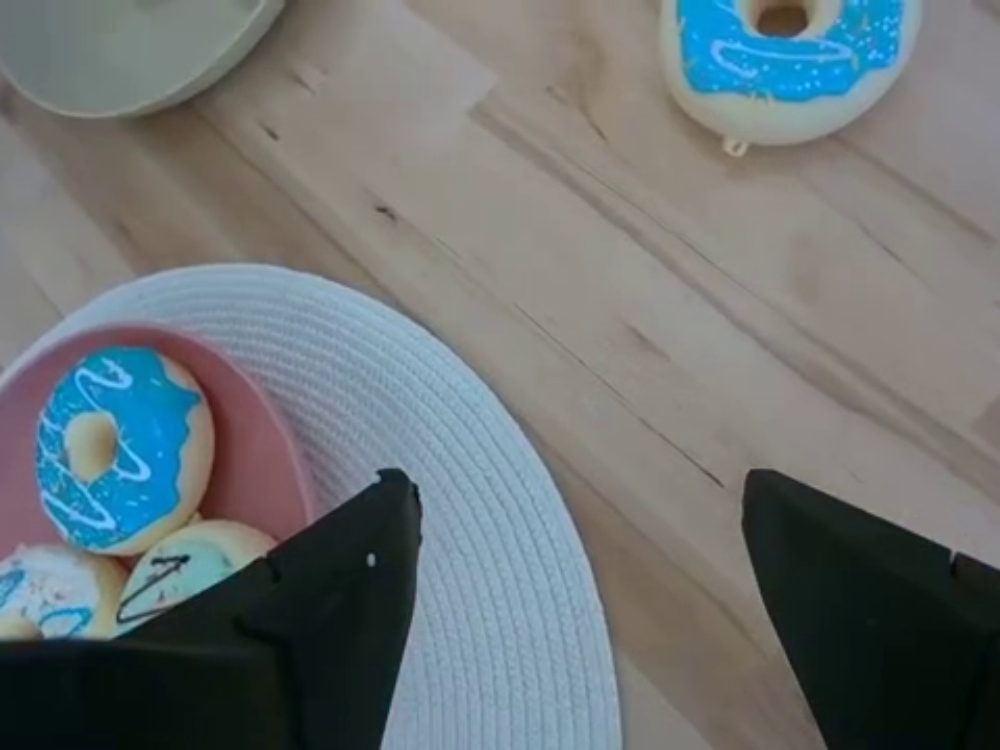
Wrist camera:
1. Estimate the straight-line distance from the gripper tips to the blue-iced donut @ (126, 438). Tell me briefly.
Looks like 219 millimeters.
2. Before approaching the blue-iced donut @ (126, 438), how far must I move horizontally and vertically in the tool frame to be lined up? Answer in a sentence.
You'd move 161 millimeters left and 55 millimeters down.
